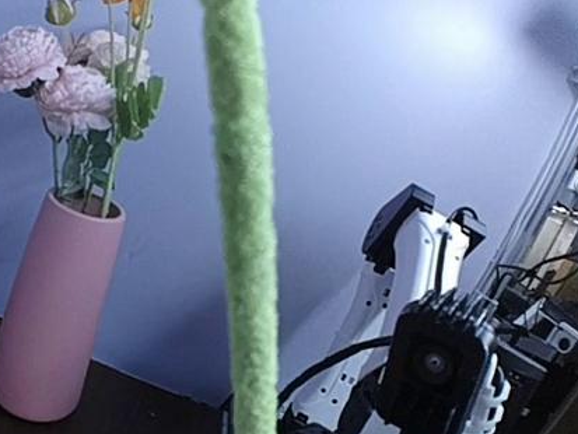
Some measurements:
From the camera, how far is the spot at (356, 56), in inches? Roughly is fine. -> 25
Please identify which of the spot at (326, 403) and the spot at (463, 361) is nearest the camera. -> spot at (463, 361)
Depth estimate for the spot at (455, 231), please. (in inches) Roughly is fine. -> 17
